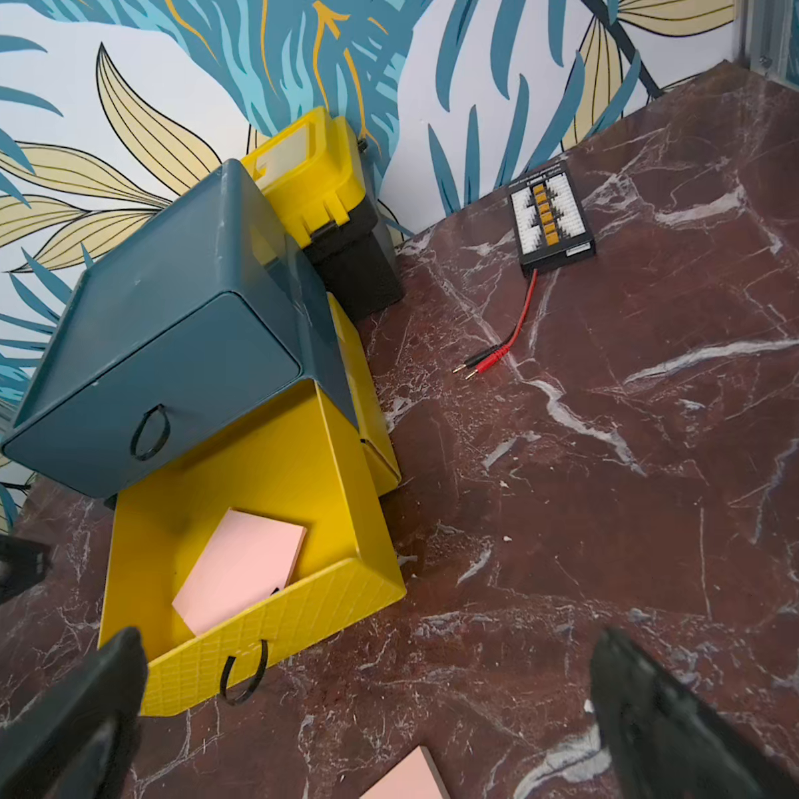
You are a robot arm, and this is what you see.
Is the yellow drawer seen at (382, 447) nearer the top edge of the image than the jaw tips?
Yes.

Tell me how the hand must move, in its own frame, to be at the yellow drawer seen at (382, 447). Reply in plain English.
Shift 13 mm right, 118 mm down and 256 mm forward.

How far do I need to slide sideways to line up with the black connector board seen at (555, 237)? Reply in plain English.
Something like 185 mm right.

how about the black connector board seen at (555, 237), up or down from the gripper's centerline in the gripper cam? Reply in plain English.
Up, in the camera frame.

